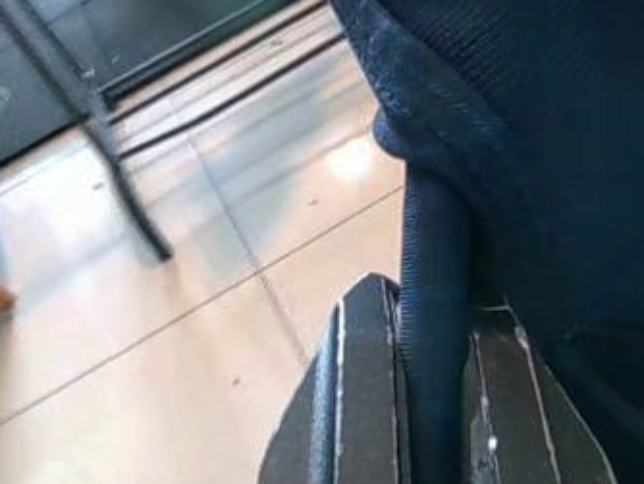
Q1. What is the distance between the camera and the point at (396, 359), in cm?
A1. 7.7 cm

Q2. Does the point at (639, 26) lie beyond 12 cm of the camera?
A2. No

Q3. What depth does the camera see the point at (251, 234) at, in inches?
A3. 46.5 in

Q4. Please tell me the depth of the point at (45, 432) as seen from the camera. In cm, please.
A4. 107.9 cm

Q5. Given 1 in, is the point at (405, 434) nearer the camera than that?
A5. No

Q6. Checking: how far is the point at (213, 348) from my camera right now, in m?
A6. 1.078 m

